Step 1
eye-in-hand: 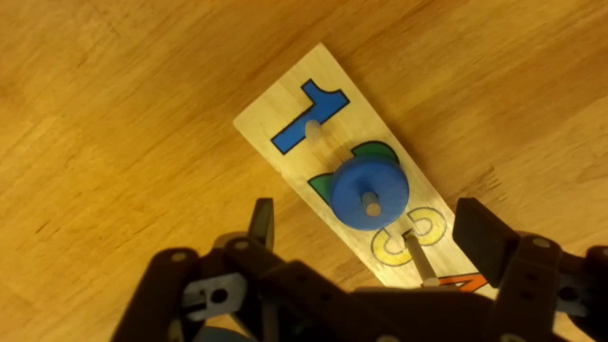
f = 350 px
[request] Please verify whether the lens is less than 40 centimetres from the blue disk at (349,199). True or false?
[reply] true
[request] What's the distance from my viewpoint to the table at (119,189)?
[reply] 18.2 centimetres
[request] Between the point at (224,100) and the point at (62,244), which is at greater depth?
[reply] the point at (62,244)
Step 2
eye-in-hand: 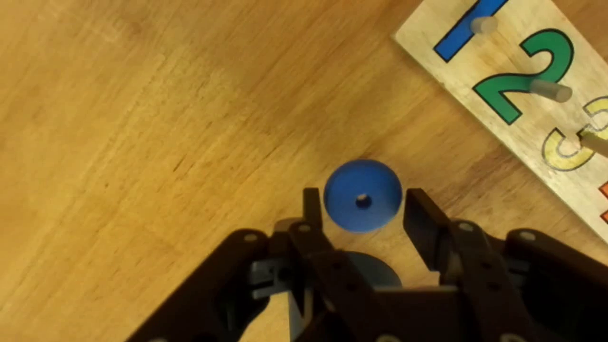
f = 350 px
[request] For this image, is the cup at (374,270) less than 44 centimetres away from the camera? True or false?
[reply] true
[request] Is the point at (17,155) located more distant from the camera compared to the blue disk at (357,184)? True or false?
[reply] true
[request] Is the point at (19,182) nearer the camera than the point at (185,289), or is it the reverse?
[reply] the point at (185,289)
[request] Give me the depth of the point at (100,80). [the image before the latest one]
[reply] 16.0 centimetres
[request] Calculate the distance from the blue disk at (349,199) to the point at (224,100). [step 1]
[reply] 7.5 centimetres
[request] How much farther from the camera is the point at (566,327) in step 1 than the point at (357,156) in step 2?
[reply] 3.1 centimetres
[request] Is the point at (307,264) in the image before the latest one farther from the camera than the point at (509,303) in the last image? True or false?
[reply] true
